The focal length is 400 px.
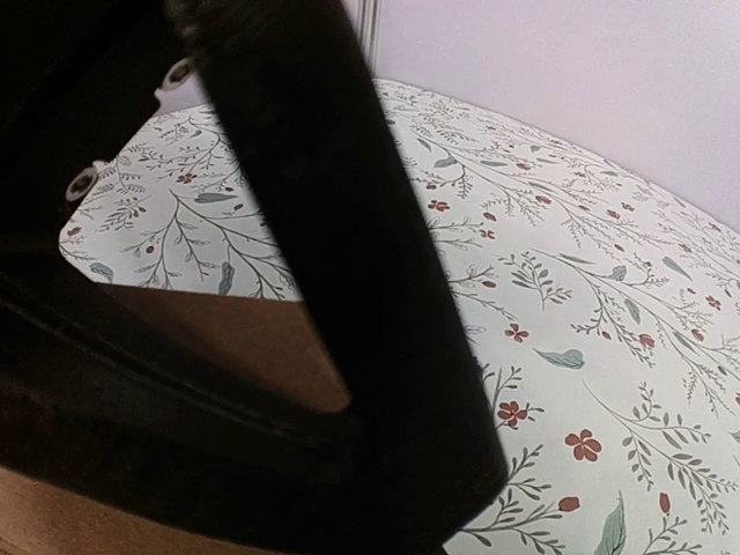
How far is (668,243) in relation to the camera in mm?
289

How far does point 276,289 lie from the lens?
20.4 centimetres

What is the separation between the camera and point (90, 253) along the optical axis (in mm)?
213

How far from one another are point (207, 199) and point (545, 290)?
24.2 cm

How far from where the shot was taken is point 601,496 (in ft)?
0.398

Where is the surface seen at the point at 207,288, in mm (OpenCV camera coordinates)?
(-88, 7, 199)

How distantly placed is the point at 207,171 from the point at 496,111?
0.447 m

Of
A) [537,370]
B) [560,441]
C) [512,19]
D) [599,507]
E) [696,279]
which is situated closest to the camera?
[599,507]

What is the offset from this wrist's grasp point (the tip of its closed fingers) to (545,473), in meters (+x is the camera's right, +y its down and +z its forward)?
(0.067, 0.025, 0.038)

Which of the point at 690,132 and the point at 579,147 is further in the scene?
the point at 579,147

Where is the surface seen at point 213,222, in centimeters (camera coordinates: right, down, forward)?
(-10.7, -3.5, 25.0)

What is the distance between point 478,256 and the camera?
0.242 m

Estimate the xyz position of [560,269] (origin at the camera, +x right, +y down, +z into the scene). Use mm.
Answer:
(123, -3, 239)

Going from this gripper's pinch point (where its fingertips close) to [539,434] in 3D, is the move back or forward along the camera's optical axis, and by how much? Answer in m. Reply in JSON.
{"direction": "forward", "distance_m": 0.052}

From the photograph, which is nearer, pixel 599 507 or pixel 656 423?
pixel 599 507

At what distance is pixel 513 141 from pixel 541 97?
12.4 centimetres

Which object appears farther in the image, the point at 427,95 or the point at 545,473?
the point at 427,95

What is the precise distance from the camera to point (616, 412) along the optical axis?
15.4 cm

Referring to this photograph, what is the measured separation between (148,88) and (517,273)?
22.5 cm

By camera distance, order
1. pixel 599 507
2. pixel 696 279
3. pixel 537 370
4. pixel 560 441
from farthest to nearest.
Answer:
1. pixel 696 279
2. pixel 537 370
3. pixel 560 441
4. pixel 599 507

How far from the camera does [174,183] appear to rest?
0.961 ft

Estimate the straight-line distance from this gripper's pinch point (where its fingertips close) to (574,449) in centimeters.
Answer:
9.7

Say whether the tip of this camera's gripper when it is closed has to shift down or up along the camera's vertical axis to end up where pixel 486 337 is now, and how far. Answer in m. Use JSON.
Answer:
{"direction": "up", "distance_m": 0.022}

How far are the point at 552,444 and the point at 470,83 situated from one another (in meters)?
0.576

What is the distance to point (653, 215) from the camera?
33.2cm

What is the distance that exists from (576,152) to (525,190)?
198 millimetres

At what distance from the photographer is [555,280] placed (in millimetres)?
229
